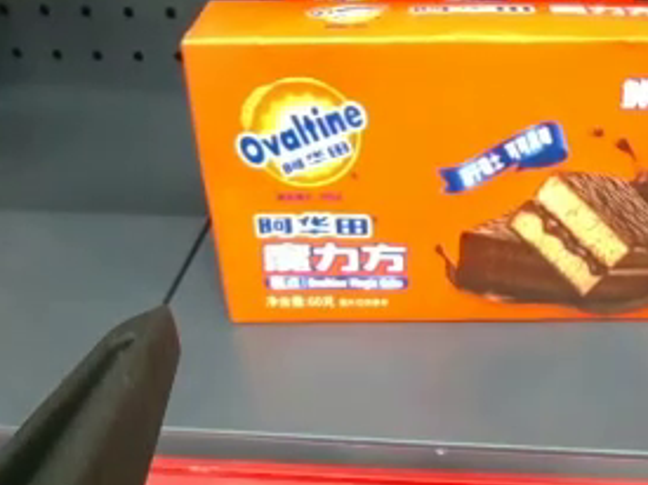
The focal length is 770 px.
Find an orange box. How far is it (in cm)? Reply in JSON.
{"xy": [481, 158], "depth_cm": 25.1}
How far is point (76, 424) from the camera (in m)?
0.094
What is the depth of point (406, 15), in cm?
23.5
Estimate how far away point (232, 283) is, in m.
0.275
